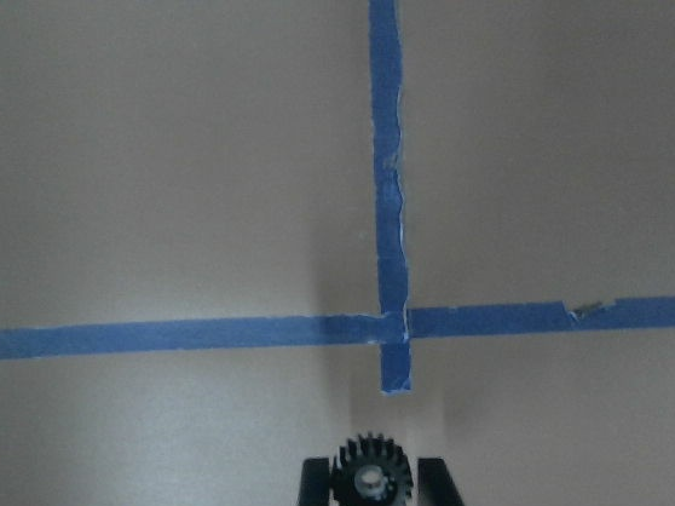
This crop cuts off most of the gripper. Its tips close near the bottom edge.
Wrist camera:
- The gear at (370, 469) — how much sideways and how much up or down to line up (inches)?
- 0.1 inches left, 0.5 inches up
